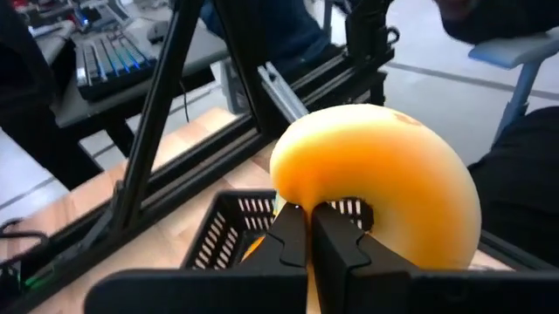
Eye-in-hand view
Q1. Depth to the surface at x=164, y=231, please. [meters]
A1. The surface at x=164, y=231 sits about 0.328 m away.

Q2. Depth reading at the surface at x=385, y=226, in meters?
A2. 0.098 m.

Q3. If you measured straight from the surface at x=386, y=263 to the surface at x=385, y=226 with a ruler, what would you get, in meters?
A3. 0.041 m or so.

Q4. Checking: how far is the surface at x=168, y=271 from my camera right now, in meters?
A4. It's roughly 0.035 m from the lens.

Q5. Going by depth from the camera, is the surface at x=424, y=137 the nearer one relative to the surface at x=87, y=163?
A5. yes

